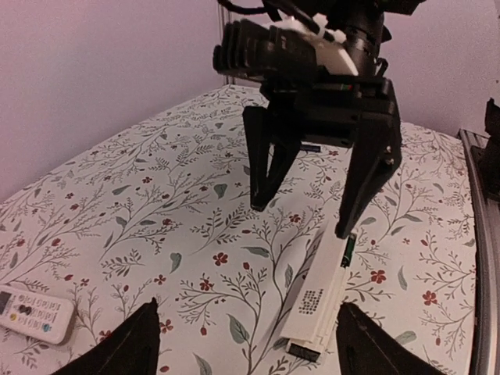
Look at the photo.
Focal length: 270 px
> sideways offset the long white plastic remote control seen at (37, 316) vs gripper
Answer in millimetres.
Close to 209 millimetres to the left.
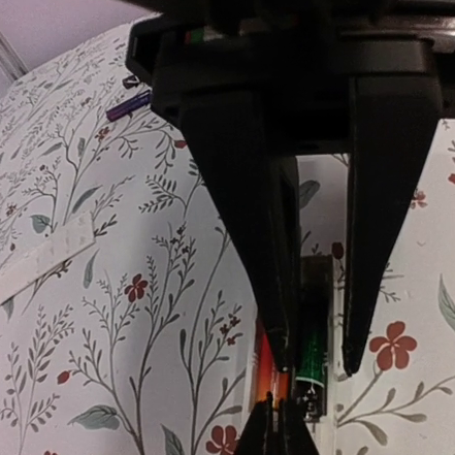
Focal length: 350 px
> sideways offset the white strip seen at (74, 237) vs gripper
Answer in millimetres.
Close to 126 millimetres to the left.
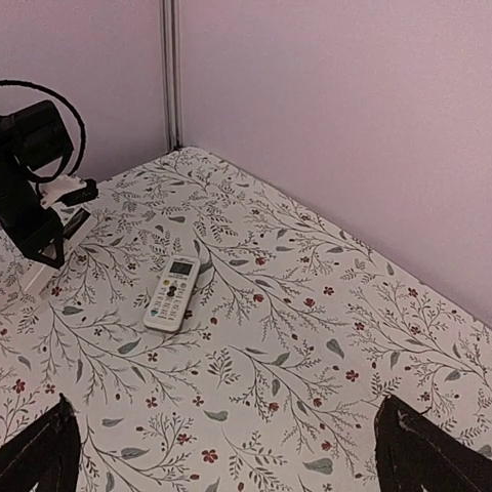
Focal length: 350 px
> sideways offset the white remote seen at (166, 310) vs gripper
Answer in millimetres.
Close to 72 millimetres to the left.
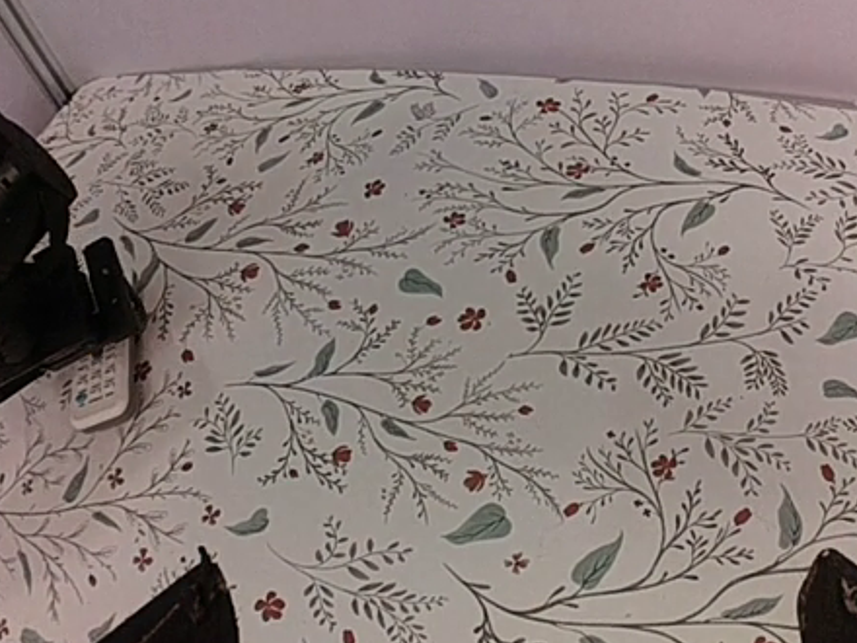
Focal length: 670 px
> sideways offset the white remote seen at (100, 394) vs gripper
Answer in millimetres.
Close to 266 millimetres to the left.
